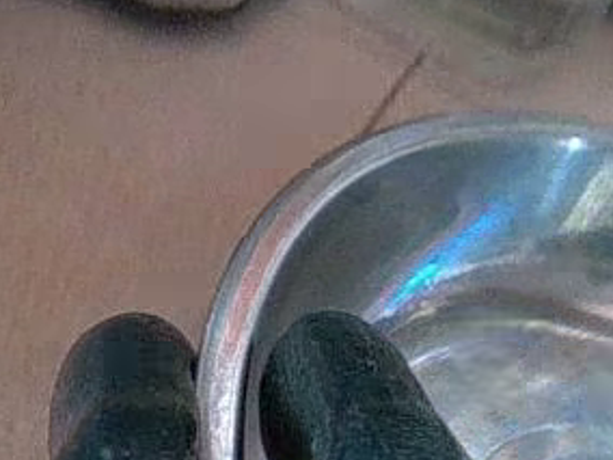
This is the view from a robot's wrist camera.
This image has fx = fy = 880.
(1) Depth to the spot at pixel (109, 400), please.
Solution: 7.9 cm from the camera.
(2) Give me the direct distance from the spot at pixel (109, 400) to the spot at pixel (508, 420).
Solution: Roughly 10.8 cm in a straight line.
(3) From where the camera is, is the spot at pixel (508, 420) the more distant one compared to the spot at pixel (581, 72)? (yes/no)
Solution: no
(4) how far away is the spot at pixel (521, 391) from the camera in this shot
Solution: Approximately 17.3 cm.
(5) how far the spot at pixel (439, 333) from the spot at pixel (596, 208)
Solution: Straight line: 3.8 cm.
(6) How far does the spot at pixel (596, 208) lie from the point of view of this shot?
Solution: About 17.5 cm from the camera.
